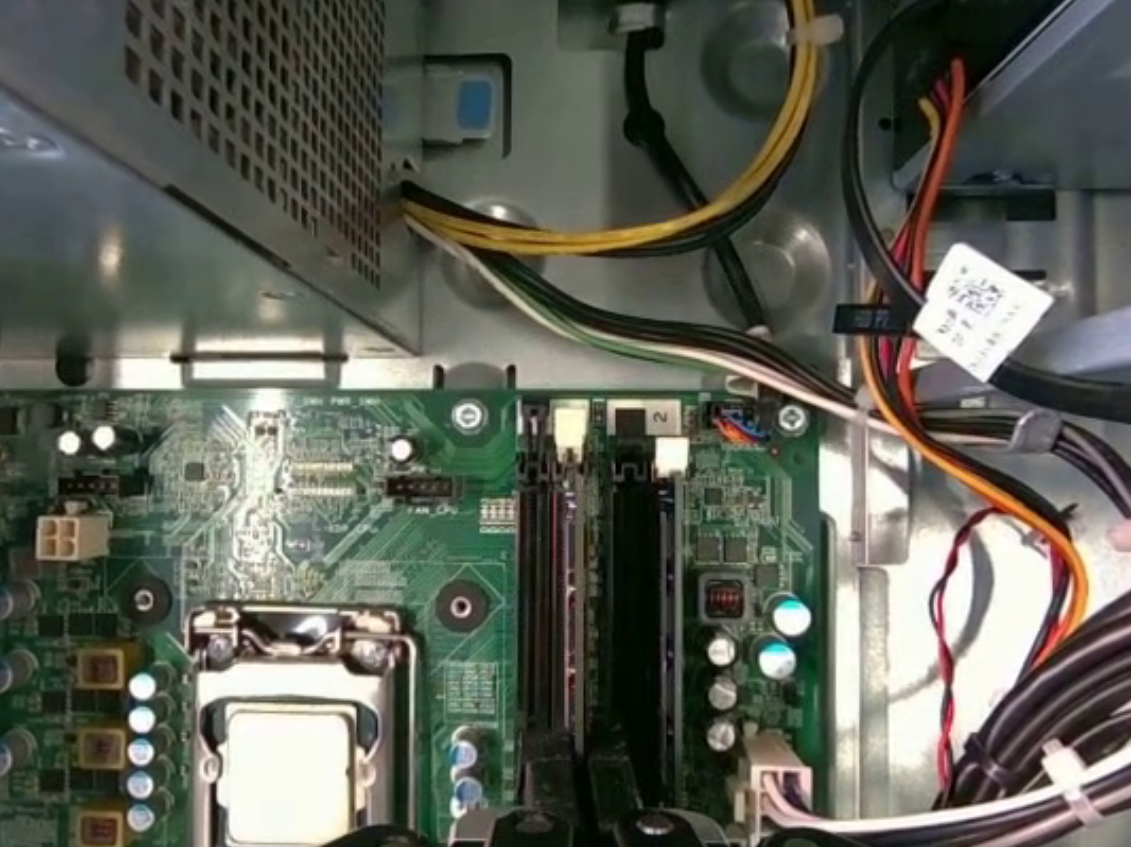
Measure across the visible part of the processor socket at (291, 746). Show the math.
True size ~ 4.9 cm
Opposite edges: (194, 749), (413, 743)
Apparent size = sqrt((413 - 194)**2 + (749 - 743)**2) = 219 px
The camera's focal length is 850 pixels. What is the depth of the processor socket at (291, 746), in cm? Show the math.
Distance = focal length * true size / apparent size = 850 * 4.9 / 219 = 19.0 cm
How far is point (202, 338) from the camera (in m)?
0.18
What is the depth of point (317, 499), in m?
0.20
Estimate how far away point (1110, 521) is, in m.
0.19
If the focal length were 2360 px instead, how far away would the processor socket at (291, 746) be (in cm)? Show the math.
Distance = focal length * true size / apparent size = 2360 * 4.9 / 219 = 52.8 cm
